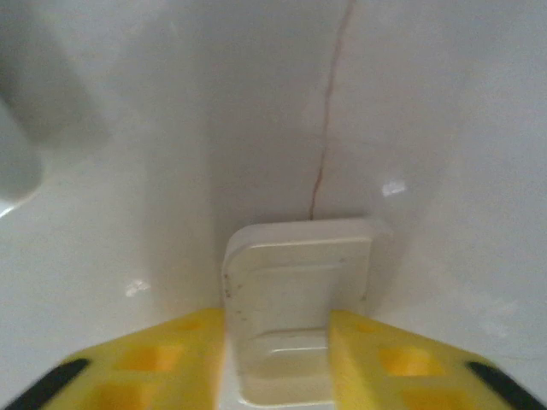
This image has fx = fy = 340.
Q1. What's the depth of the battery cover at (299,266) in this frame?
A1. roughly 80 millimeters

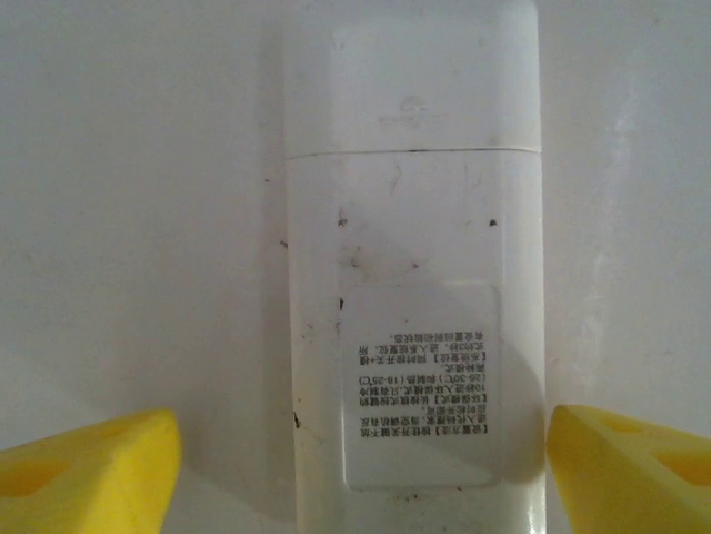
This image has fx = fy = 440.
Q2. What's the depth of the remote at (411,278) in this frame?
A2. roughly 85 millimeters

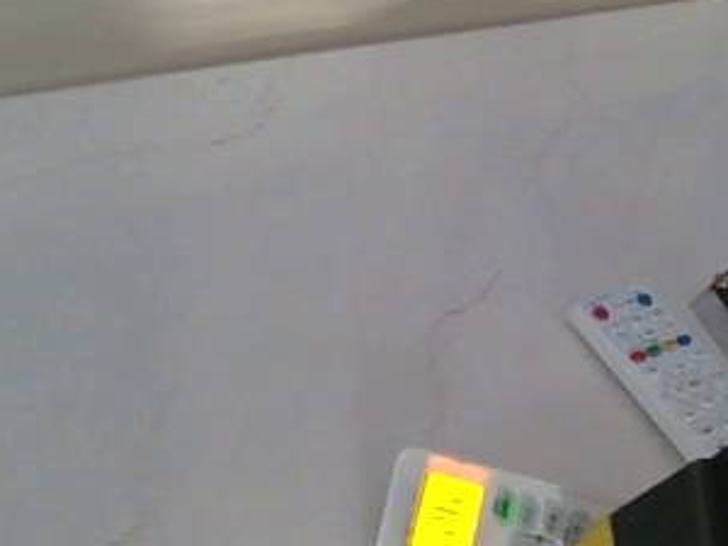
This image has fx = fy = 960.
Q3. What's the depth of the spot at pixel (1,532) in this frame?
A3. roughly 371 millimeters

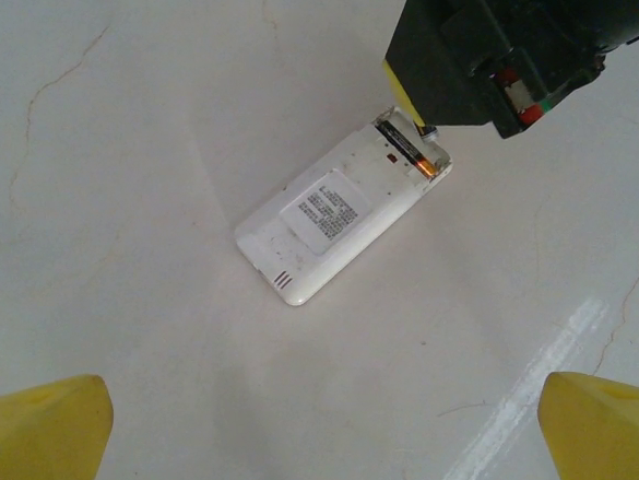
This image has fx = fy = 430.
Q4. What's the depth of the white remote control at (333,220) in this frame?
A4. roughly 224 millimeters

